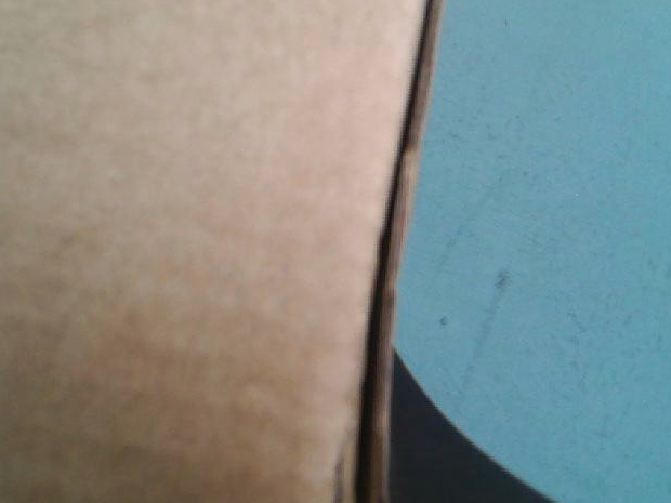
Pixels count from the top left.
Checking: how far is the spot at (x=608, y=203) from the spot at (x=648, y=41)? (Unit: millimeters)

approximately 106 millimeters

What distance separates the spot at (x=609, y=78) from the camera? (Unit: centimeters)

approximately 30.1 centimeters

